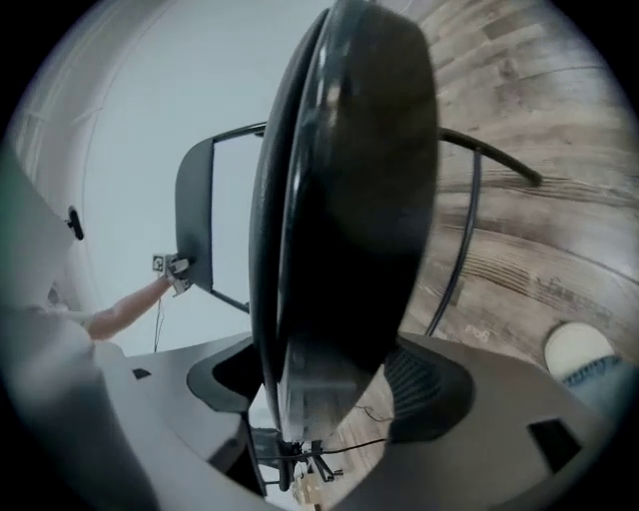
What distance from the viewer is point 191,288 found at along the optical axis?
73.6 cm

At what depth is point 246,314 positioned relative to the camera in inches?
33.24

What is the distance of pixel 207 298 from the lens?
773 millimetres

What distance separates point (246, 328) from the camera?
2.799ft

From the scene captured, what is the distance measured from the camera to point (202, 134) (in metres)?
0.550

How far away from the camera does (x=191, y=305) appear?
76.1 cm

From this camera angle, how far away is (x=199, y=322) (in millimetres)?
798
